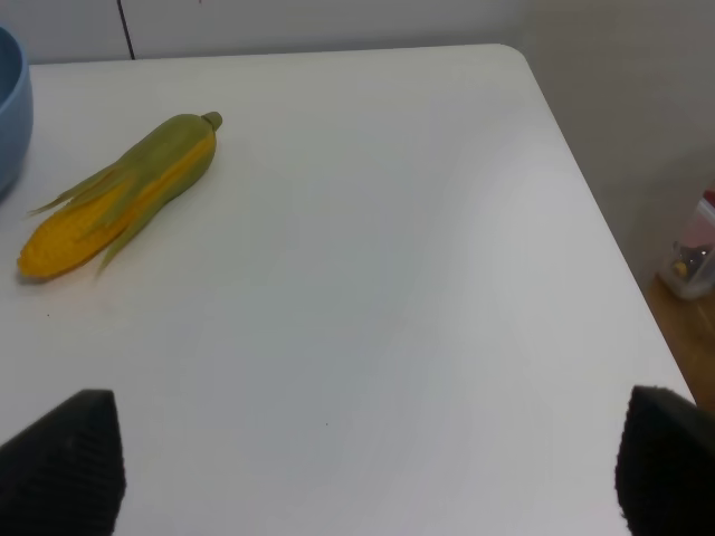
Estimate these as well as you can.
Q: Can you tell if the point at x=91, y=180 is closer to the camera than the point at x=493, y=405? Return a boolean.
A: false
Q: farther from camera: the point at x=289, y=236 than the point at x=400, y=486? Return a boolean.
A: true
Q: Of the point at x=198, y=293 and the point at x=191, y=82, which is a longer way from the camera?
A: point at x=191, y=82
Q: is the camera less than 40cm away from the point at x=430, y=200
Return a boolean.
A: false
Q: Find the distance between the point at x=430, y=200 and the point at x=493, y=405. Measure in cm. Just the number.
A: 19.1
